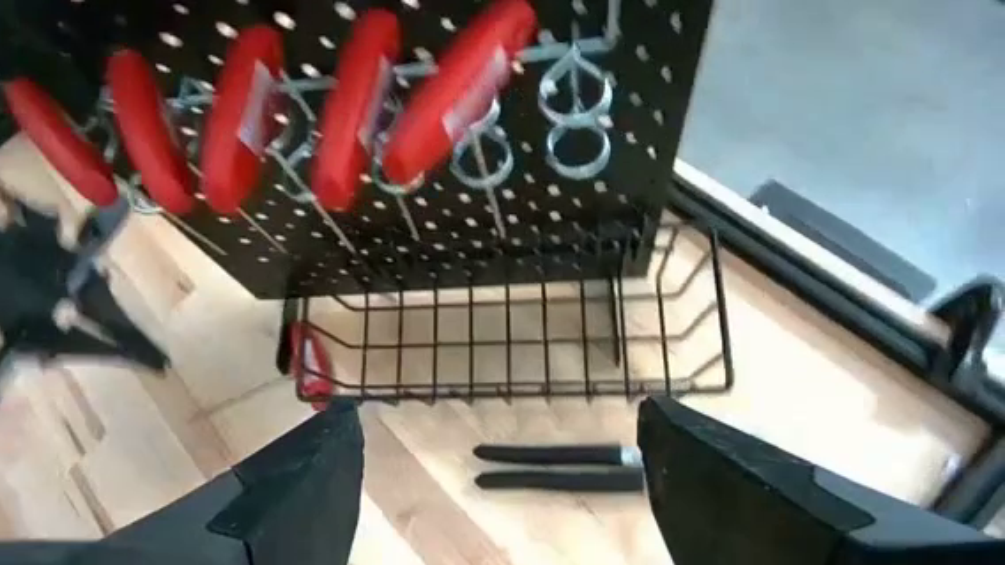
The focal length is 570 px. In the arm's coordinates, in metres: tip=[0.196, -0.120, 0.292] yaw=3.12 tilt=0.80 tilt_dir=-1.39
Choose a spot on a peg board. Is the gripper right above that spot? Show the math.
Peg board: at (558, 211)
Going straight down, the gripper lands at: (556, 530)
Gap right in the picture ~ 0.016 m
Gap up in the picture ~ 0.173 m
Picture right, in the arm's axes = (cos(yaw), sin(yaw)) = (cos(3.12), sin(3.12)) = (-1.000, 0.022)
Picture up, in the arm's axes = (-sin(yaw), cos(yaw)) = (-0.022, -1.000)
Move = gap right * picture right + gap up * picture up = 0.016 * (-1.000, 0.022) + 0.173 * (-0.022, -1.000) = (-0.020, -0.173) m
Goal = tip + move = (0.196, -0.120) + (-0.020, -0.173) = (0.176, -0.293) m
Length of the move = sqrt((-0.020)**2 + (-0.173)**2) = 0.174 m
Lined up (within 0.02 m)? 0.174 >= 0.02, so no
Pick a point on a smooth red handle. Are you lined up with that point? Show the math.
Smooth red handle: at (75, 158)
Going straight down, the gripper lands at: (556, 530)
Gap right in the picture ~ -0.168 m
Gap up in the picture ~ 0.118 m
Picture right, in the arm's axes = (cos(yaw), sin(yaw)) = (cos(3.12), sin(3.12)) = (-1.000, 0.022)
Picture up, in the arm's axes = (-sin(yaw), cos(yaw)) = (-0.022, -1.000)
Move = gap right * picture right + gap up * picture up = -0.168 * (-1.000, 0.022) + 0.118 * (-0.022, -1.000) = (0.165, -0.122) m
Goal = tip + move = (0.196, -0.120) + (0.165, -0.122) = (0.361, -0.242) m
Length of the move = sqrt(0.165**2 + (-0.122)**2) = 0.205 m
Lined up (within 0.02 m)? 0.205 >= 0.02, so no
